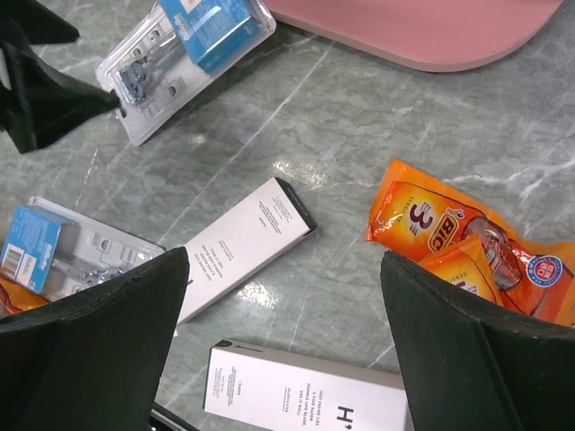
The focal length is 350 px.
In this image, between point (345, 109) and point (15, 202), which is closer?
point (345, 109)

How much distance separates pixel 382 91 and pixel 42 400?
12.64 inches

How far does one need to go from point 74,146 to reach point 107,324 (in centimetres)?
39.5

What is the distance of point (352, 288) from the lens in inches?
12.40

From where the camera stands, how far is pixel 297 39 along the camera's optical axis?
0.35 metres

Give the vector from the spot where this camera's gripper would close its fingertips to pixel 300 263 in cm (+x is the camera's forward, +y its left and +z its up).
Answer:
(17.9, -1.1, -2.8)

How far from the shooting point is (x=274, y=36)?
1.155 feet

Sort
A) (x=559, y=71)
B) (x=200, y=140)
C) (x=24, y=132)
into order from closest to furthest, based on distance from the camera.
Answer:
(x=24, y=132)
(x=559, y=71)
(x=200, y=140)

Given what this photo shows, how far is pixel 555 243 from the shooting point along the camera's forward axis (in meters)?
0.28

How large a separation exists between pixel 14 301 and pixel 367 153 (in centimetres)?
39.3

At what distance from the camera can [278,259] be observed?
0.33 m

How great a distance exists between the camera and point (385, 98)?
0.32 m

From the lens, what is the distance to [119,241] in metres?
0.38

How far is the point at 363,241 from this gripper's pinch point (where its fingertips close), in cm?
18.0

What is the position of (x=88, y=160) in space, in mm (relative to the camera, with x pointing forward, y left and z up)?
(399, 234, 61)

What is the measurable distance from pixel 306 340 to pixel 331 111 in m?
0.21

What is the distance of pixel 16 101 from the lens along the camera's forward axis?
22.4cm

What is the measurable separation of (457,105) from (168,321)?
0.29 meters

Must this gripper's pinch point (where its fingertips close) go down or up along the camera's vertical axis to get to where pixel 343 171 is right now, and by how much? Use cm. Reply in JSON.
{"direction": "up", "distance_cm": 5.7}

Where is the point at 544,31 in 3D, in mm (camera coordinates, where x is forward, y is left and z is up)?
(291, -209, 151)

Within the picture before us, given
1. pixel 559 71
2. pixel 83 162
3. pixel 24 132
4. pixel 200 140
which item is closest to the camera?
pixel 24 132

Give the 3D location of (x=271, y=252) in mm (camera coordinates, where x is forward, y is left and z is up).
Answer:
(300, 19, -33)

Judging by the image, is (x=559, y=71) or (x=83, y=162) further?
(x=83, y=162)

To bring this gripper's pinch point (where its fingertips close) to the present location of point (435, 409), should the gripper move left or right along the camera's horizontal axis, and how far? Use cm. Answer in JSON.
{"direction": "right", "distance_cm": 4.2}

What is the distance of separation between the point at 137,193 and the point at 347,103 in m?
0.24

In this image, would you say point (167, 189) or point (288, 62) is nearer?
point (288, 62)

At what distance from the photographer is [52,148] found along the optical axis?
1.356ft
